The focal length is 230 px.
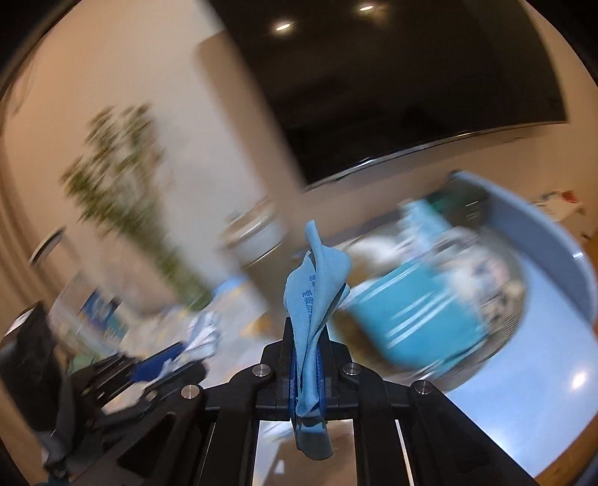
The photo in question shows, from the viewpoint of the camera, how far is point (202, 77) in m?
0.334

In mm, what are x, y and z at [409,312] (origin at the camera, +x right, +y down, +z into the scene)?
(111, 50, 214)

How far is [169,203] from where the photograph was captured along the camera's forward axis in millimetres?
487

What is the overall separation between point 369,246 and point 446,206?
0.204 metres

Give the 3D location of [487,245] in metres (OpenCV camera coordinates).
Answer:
(0.272, -0.027, 0.253)

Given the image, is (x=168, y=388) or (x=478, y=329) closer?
(x=168, y=388)

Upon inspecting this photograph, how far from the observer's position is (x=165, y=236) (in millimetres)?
487

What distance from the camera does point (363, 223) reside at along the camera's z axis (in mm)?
544

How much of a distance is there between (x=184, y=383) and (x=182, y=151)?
48.9 centimetres

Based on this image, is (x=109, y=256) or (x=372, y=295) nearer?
(x=372, y=295)

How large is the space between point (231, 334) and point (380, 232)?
1.091 ft

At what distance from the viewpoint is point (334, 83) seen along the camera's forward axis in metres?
0.294

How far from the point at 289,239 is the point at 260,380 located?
19.9cm

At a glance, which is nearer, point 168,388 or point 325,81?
point 168,388

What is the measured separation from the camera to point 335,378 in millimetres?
76

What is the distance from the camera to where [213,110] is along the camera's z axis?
38.2cm

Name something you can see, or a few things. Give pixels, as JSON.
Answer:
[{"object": "pale blue table", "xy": [542, 337]}, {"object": "thin light blue cloth", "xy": [315, 283]}]

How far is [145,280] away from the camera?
0.608m
